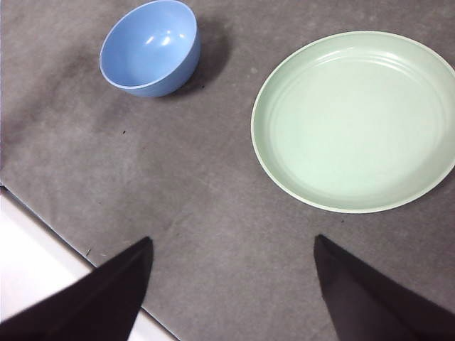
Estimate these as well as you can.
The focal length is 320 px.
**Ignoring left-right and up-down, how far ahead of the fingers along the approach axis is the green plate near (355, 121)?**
around 229 millimeters

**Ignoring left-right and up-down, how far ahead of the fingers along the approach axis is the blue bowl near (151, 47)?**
around 377 millimeters

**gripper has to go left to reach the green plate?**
no

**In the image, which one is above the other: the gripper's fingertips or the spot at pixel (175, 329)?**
the gripper's fingertips

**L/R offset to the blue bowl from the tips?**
left: 115 millimeters

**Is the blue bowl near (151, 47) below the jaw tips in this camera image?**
no

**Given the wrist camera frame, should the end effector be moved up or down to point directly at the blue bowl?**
up

